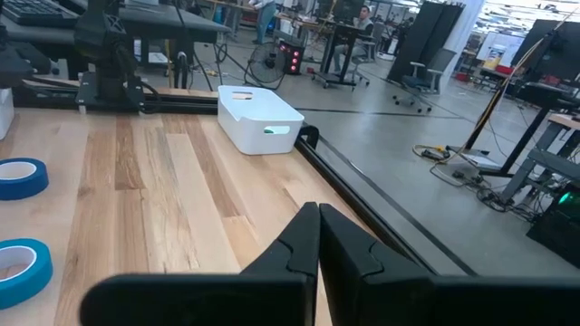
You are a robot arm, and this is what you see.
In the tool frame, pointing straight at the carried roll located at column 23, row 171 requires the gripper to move down.
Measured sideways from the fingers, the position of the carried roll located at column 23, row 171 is 354 mm to the left.
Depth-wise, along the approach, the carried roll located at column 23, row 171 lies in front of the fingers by 251 mm.
